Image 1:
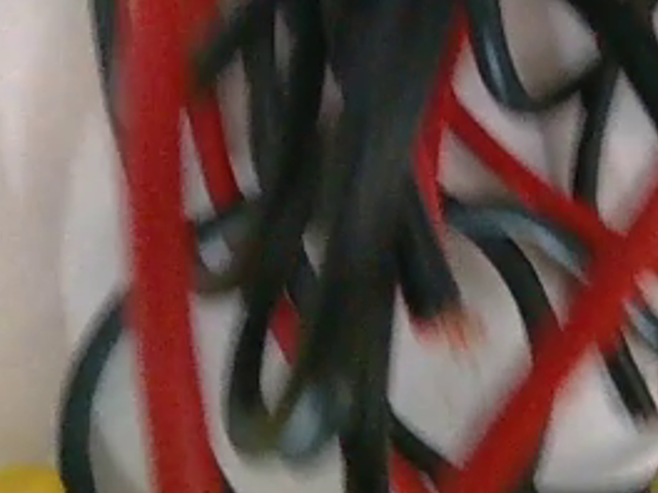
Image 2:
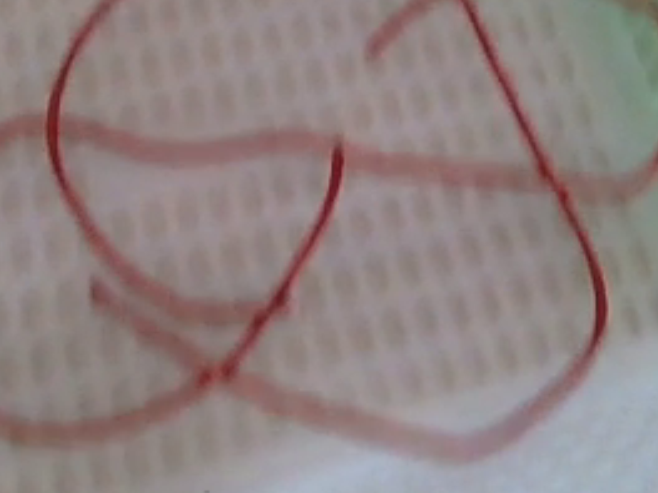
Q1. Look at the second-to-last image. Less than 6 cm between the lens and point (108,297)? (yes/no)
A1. no

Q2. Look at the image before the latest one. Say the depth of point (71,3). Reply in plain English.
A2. The distance between the camera and point (71,3) comes out to 10.0 cm.

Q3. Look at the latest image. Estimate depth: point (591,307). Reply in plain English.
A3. The camera sees point (591,307) at a depth of 28.0 cm.

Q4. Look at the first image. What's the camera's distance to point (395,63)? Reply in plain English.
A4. Relative to the camera, point (395,63) sits at a depth of 6.7 cm.

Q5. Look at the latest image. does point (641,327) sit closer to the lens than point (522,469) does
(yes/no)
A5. no

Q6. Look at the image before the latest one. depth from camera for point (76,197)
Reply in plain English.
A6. Measured from the camera, point (76,197) is 10.1 cm away.

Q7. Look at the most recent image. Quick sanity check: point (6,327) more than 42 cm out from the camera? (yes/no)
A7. no

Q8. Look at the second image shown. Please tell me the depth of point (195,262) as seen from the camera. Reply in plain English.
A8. Measured from the camera, point (195,262) is 27.7 cm away.

